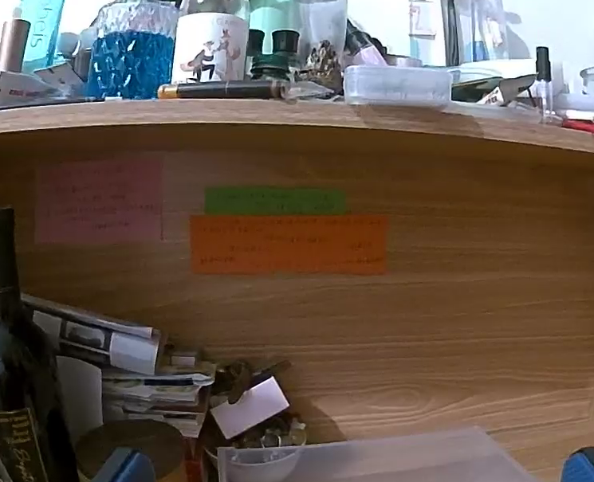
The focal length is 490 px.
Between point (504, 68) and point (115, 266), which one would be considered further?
point (115, 266)

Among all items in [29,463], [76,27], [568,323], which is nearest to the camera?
[29,463]

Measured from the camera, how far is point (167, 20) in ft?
1.01

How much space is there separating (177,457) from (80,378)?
11.1 centimetres

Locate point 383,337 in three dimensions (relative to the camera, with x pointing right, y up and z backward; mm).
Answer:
(96, -106, -527)

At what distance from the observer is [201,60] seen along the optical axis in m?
0.30

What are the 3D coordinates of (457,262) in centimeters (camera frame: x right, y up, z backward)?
(17.8, -2.2, -52.6)

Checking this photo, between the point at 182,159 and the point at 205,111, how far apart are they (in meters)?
0.22

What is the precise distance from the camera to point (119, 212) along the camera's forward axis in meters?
0.48

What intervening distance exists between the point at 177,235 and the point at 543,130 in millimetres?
355

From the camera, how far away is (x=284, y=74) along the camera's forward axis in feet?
1.06

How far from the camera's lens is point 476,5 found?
1.500 ft

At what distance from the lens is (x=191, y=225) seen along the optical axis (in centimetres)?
49.5

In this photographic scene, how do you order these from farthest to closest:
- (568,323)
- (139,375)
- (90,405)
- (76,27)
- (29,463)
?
(568,323), (76,27), (139,375), (90,405), (29,463)

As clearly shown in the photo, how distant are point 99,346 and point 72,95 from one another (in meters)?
0.19

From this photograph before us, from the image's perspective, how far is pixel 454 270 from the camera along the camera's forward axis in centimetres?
52.7

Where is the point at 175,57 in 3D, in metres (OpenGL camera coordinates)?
(-0.084, 0.125, -0.310)

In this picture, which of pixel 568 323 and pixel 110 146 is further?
pixel 568 323

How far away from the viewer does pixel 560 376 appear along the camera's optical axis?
0.56 meters

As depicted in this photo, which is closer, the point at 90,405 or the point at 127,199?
the point at 90,405

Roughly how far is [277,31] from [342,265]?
252 millimetres

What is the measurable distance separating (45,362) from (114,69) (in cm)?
20.2

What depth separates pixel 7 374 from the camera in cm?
27.3
